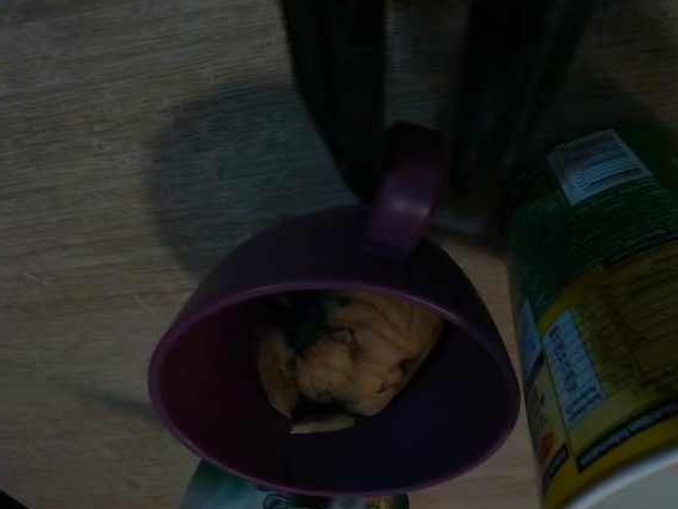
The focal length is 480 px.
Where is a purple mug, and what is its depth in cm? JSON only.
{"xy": [453, 414], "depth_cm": 15.3}
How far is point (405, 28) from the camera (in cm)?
13.0
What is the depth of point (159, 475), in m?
0.30
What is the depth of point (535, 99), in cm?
7.3
